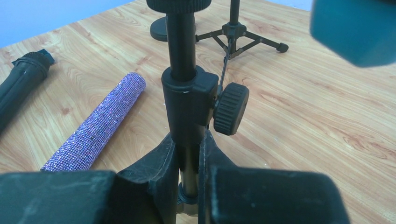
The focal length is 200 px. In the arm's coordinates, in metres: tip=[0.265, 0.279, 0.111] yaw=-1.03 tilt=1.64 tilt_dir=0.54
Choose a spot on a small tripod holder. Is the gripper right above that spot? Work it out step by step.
Small tripod holder: pixel (238, 35)
Going straight down, the gripper lands at: (197, 191)
Offset right in the picture ~ 0.073 m
Offset up in the picture ~ 0.240 m
Picture right, in the arm's axes = (cos(yaw), sin(yaw)) = (cos(-1.03), sin(-1.03)) = (0.515, -0.857)
Picture up, in the arm's axes = (-sin(yaw), cos(yaw)) = (0.857, 0.515)
Move = offset right * picture right + offset up * picture up = 0.073 * (0.515, -0.857) + 0.240 * (0.857, 0.515) = (0.243, 0.061) m
Goal = tip + move = (0.265, 0.279) + (0.243, 0.061) = (0.508, 0.340) m
Distance to move = sqrt(0.243**2 + 0.061**2) = 0.251 m
Lined up (within 0.02 m)? 0.251 >= 0.02, so no
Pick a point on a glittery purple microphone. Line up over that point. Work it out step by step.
Glittery purple microphone: pixel (95, 126)
Going straight down, the gripper lands at: (197, 191)
Offset right in the picture ~ -0.125 m
Offset up in the picture ~ 0.067 m
Picture right, in the arm's axes = (cos(yaw), sin(yaw)) = (cos(-1.03), sin(-1.03)) = (0.515, -0.857)
Picture up, in the arm's axes = (-sin(yaw), cos(yaw)) = (0.857, 0.515)
Move = offset right * picture right + offset up * picture up = -0.125 * (0.515, -0.857) + 0.067 * (0.857, 0.515) = (-0.007, 0.142) m
Goal = tip + move = (0.265, 0.279) + (-0.007, 0.142) = (0.258, 0.421) m
Distance to move = sqrt((-0.007)**2 + 0.142**2) = 0.142 m
Already lined up (within 0.02 m)? 0.142 >= 0.02, so no
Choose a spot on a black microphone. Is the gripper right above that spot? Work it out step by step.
Black microphone: pixel (21, 84)
Going straight down, the gripper lands at: (197, 191)
Offset right in the picture ~ -0.297 m
Offset up in the picture ~ 0.171 m
Picture right, in the arm's axes = (cos(yaw), sin(yaw)) = (cos(-1.03), sin(-1.03)) = (0.515, -0.857)
Picture up, in the arm's axes = (-sin(yaw), cos(yaw)) = (0.857, 0.515)
Move = offset right * picture right + offset up * picture up = -0.297 * (0.515, -0.857) + 0.171 * (0.857, 0.515) = (-0.006, 0.343) m
Goal = tip + move = (0.265, 0.279) + (-0.006, 0.343) = (0.259, 0.622) m
Distance to move = sqrt((-0.006)**2 + 0.343**2) = 0.343 m
Lined up (within 0.02 m)? 0.343 >= 0.02, so no
